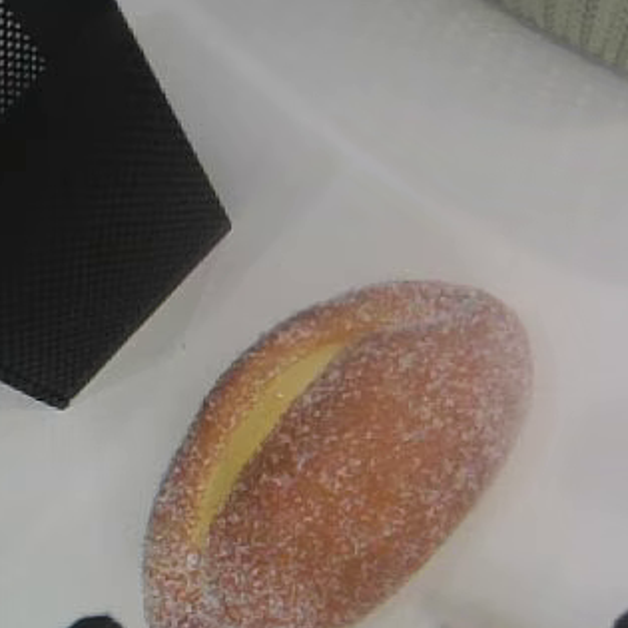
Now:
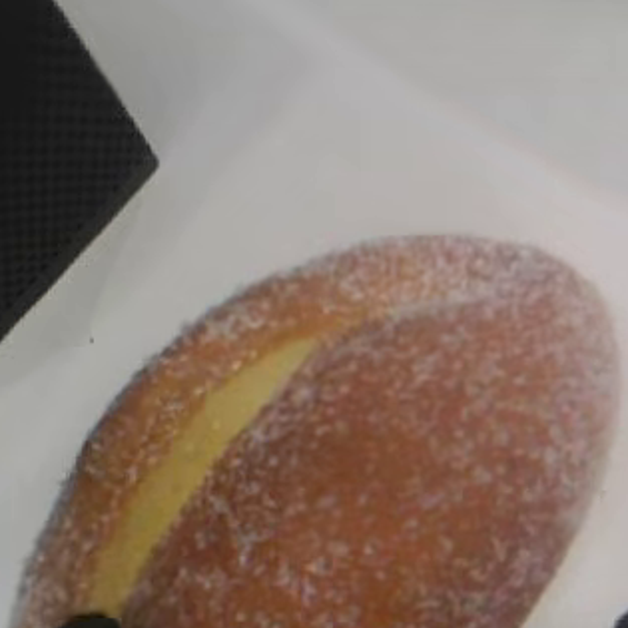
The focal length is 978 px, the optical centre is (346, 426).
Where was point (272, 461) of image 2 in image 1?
[316, 413]
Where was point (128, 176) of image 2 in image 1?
[211, 235]
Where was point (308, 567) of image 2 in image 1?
[337, 472]
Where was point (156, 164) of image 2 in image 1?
[229, 228]
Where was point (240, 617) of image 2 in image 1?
[298, 499]
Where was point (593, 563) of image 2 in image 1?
[520, 496]
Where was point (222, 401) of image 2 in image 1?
[284, 373]
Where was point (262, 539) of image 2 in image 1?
[311, 456]
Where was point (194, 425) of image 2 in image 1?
[267, 386]
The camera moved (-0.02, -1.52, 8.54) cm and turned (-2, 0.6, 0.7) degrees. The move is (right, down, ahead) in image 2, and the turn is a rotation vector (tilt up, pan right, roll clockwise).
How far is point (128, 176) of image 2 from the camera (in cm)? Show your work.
Same point in image 1: (211, 235)
Lens distortion: small
Corrected for the turn = (211, 235) rotated by (2, -0.6, -0.7) degrees = (197, 201)
Shift in x = 197 - 128 = 69 px
Pixels from centre = 197 - 346 = -149 px
Depth = (focal length * move right - pixels from centre * move ahead) / shift = (978 * (-0.02) - (-149) * 8.54) / 69 = (-19.56 - (-1272.46)) / 69 = 1252.9 / 69 = 18.2 cm
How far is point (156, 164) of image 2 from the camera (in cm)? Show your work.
Same point in image 1: (229, 228)
Lens distortion: small
Corrected for the turn = (229, 228) rotated by (2, -0.6, -0.7) degrees = (215, 193)
Shift in x = 215 - 156 = 59 px
Pixels from centre = 215 - 346 = -131 px
Depth = (focal length * move right - pixels from centre * move ahead) / shift = (978 * (-0.02) - (-131) * 8.54) / 59 = (-19.56 - (-1118.74)) / 59 = 1099.18 / 59 = 18.6 cm
